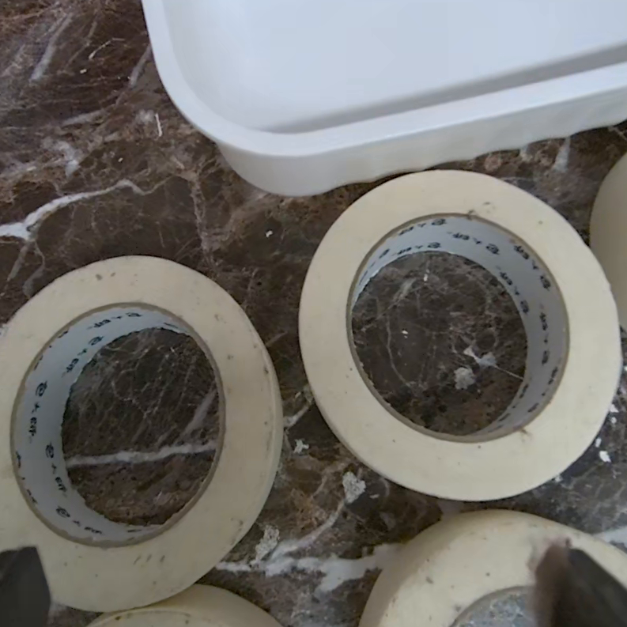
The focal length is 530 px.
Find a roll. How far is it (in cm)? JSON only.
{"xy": [114, 565], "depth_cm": 18.0}
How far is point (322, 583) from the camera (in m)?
0.207
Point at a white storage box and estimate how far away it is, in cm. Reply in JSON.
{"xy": [398, 9], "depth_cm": 27.4}
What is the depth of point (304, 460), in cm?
22.0
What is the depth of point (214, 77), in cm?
26.4
